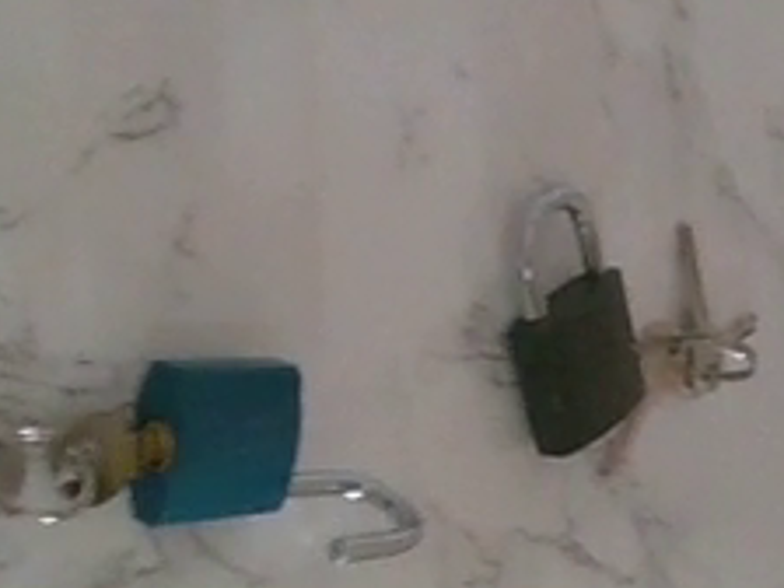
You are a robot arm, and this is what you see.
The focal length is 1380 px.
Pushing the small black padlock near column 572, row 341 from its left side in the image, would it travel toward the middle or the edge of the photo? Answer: The edge.
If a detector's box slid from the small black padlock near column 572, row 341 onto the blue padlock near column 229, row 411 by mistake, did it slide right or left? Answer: Left.
